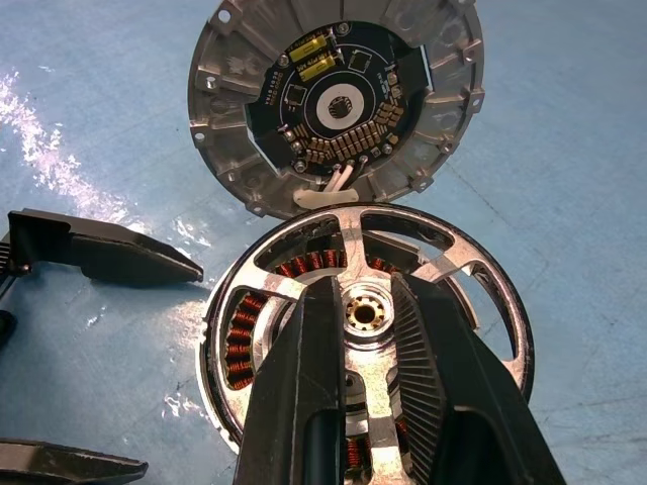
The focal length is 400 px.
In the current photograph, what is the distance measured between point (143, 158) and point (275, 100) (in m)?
0.134

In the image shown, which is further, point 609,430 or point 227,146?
point 609,430

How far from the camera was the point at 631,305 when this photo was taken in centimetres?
18.2

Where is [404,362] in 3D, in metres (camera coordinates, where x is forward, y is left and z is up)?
(0.082, -0.017, -0.025)

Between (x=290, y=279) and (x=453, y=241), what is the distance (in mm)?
48

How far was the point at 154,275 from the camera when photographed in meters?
0.173

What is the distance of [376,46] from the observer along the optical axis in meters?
0.115

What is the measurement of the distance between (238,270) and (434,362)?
0.066 m

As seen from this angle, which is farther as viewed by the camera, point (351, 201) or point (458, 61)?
point (351, 201)

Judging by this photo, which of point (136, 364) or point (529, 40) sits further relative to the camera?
point (529, 40)

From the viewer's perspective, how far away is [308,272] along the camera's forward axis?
121 mm

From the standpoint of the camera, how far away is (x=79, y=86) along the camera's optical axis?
25.1 centimetres

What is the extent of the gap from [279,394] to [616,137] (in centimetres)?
27.0

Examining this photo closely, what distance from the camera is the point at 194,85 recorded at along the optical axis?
4.24 inches

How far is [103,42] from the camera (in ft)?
0.903

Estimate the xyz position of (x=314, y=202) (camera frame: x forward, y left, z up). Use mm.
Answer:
(143, 2, 14)

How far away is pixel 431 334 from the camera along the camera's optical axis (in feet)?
0.237
